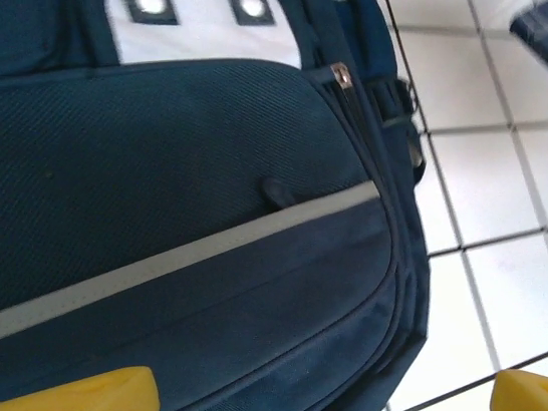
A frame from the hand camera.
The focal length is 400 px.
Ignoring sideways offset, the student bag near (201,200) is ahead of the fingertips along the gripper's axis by 4 in.
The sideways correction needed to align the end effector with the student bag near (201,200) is 2 in left.
